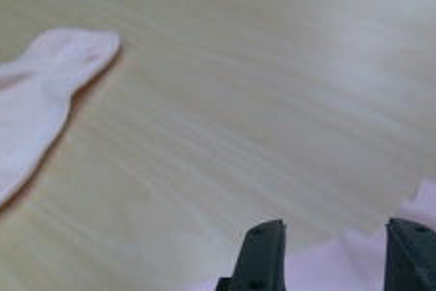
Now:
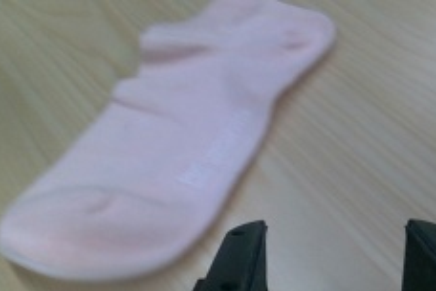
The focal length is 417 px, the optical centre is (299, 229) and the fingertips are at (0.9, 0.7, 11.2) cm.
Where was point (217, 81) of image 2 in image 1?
[37, 93]
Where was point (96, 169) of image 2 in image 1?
out of view
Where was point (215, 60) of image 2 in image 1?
[36, 80]
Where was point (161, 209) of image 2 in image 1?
out of view
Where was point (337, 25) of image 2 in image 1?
[122, 37]
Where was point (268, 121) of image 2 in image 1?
[69, 110]
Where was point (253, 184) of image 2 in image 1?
[60, 152]
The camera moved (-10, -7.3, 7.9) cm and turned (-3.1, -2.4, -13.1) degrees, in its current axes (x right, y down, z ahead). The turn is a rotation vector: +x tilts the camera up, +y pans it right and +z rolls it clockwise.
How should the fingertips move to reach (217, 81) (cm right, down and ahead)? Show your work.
Match in image 1: (37, 93)
Lens distortion: small
Without the rotation = (37, 93) rotated by (3.1, 2.4, 13.1) degrees = (95, 17)
Disparity in x = 95 - 217 = -122 px
Pixels from centre = 95 - 299 = -204 px
Depth = (focal length * move right - pixels from centre * move ahead) / disparity = (417 * (-10) - (-204) * 7.9) / (-122) = (-4170 - (-1611.6)) / (-122) = -2558.4 / (-122) = 21.0 cm
Right of the camera = (x - centre x) * depth / focal length = (217 - 299) * 21.0 / 417 = -4.1 cm
Down from the camera = (y - centre y) * depth / focal length = (81 - 229) * 21.0 / 417 = -7.5 cm
From the fingertips = (right, down, depth) - fingertips = (-4.1, -7.5, 21.0) - (0.9, 0.7, 11.2) = (-5.0, -8.2, 9.8) cm
Between the fingers? no
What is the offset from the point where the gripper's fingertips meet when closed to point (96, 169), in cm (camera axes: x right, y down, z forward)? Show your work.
Match in image 1: out of view, so can't triangulate
Depth ≈ 18.1 cm
Right of the camera = (x - centre x) * depth / focal length = (96 - 299) * 18.1 / 417 = -8.8 cm
Down from the camera = (y - centre y) * depth / focal length = (169 - 229) * 18.1 / 417 = -2.6 cm
From the fingertips = (right, down, depth) - fingertips = (-8.8, -2.6, 18.1) - (0.9, 0.7, 11.2) = (-9.7, -3.3, 6.9) cm
Between the fingers? no
